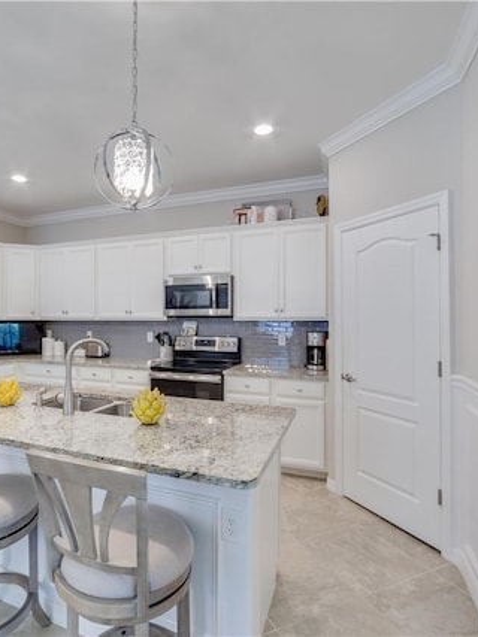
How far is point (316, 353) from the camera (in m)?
3.721
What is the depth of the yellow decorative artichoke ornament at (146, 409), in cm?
170.4
